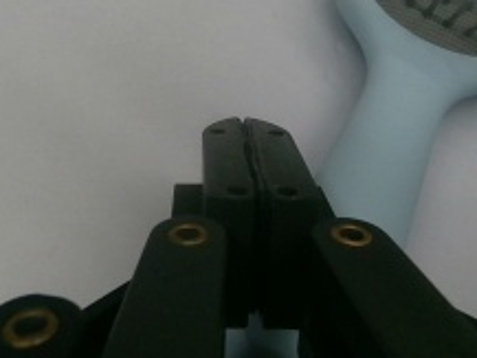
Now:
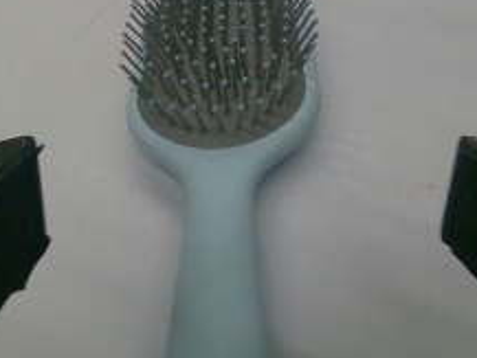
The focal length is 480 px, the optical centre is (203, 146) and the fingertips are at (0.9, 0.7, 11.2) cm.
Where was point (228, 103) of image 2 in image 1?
out of view
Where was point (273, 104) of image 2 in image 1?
out of view
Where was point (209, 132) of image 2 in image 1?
[432, 19]
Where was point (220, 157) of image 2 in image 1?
[428, 53]
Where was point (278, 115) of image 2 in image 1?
out of view
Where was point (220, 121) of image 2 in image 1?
[458, 15]
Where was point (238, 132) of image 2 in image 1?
[465, 37]
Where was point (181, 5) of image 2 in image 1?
out of view
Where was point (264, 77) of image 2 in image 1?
out of view
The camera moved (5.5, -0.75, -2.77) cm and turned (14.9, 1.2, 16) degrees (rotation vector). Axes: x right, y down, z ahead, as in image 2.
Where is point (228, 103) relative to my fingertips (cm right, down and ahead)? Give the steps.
In image 1: out of view, so can't triangulate
Depth by eye ≈ 15.7 cm
Right of the camera = (x − centre x) × depth ÷ focal length = (228 − 203) × 15.7 ÷ 480 = 0.8 cm
Down from the camera = (y − centre y) × depth ÷ focal length = (103 − 146) × 15.7 ÷ 480 = -1.4 cm
Offset = (right, down, depth) − fingertips = (0.8, -1.4, 15.7) − (0.9, 0.7, 11.2) = (-0.1, -2.1, 4.5) cm
Between the fingers? no
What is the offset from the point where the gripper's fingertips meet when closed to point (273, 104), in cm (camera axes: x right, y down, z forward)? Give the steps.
In image 1: out of view, so can't triangulate
Depth by eye ≈ 16.0 cm
Right of the camera = (x − centre x) × depth ÷ focal length = (273 − 203) × 16.0 ÷ 480 = 2.3 cm
Down from the camera = (y − centre y) × depth ÷ focal length = (104 − 146) × 16.0 ÷ 480 = -1.4 cm
Offset = (right, down, depth) − fingertips = (2.3, -1.4, 16.0) − (0.9, 0.7, 11.2) = (1.4, -2.1, 4.8) cm
Between the fingers? no
